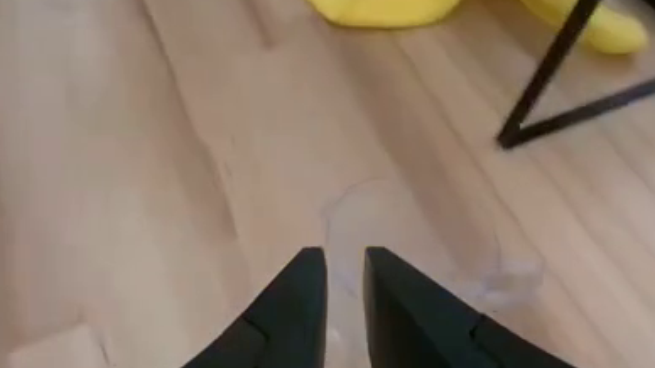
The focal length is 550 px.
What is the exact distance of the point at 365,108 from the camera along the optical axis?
384 millimetres

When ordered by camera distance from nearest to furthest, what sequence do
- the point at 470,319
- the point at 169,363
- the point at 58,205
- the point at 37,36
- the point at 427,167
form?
1. the point at 470,319
2. the point at 169,363
3. the point at 58,205
4. the point at 427,167
5. the point at 37,36

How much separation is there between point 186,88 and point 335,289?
0.585ft

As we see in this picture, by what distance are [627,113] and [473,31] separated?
126mm

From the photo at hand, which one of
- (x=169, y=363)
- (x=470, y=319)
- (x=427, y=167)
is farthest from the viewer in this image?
(x=427, y=167)

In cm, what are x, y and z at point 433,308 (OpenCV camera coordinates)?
(1.5, 1.8, 7.9)

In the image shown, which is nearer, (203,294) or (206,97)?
(203,294)

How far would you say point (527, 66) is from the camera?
0.417 m

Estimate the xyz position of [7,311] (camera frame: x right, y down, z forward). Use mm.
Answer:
(-175, 70, 290)

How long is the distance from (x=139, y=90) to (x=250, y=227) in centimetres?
13.5

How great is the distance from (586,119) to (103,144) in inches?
13.13

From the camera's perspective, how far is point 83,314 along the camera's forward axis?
29.3cm

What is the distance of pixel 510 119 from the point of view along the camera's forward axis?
0.353m

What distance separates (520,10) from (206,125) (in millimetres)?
272

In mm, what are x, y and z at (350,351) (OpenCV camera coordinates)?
(12, 90, 295)

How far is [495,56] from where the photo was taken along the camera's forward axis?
0.420 m

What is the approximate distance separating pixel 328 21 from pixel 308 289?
37.2cm

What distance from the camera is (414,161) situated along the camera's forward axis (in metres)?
0.364

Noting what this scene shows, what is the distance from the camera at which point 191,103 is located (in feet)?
1.231

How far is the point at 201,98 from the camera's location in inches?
14.91

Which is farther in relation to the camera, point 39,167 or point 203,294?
point 39,167

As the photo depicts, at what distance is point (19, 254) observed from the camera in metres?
0.308

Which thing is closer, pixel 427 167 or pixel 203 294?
pixel 203 294
